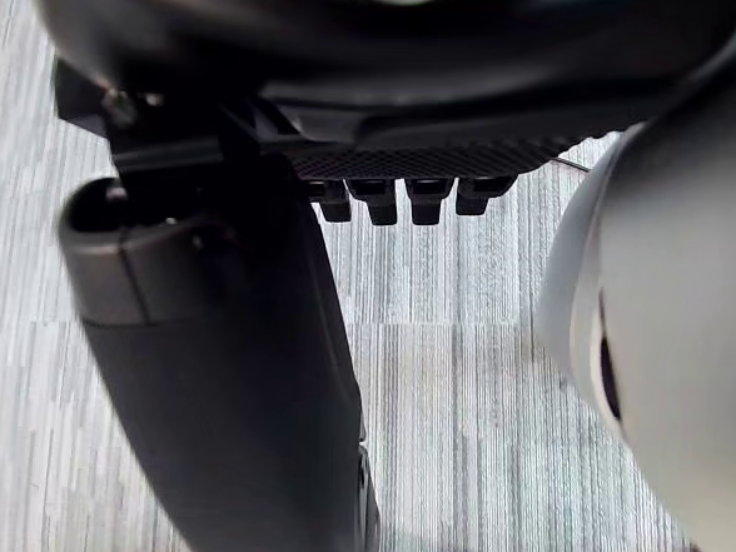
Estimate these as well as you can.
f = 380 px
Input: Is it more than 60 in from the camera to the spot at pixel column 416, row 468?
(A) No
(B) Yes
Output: A
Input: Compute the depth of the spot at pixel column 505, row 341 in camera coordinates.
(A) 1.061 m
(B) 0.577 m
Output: B
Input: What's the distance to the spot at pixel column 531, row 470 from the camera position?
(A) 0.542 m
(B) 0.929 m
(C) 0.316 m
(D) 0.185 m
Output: A
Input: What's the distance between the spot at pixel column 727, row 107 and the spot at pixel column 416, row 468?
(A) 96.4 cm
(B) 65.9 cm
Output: B
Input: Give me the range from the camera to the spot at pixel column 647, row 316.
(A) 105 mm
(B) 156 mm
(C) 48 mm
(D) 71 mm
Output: D
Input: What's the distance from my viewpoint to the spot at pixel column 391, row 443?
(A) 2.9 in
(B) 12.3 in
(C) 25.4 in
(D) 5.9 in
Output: C
